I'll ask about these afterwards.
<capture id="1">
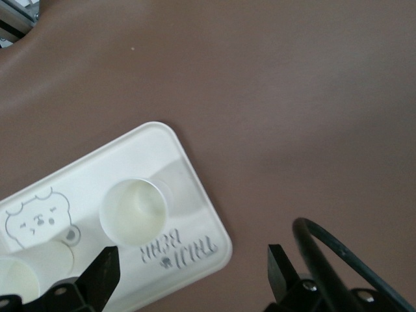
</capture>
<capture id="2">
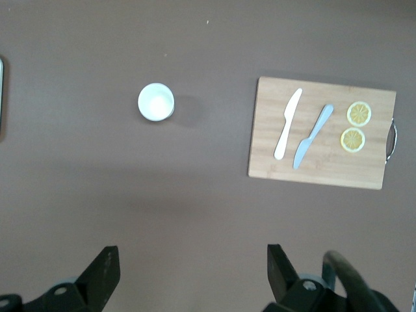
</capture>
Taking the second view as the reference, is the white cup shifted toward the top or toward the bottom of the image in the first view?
Toward the bottom.
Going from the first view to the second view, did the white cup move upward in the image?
Yes.
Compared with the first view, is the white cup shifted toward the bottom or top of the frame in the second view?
Top.
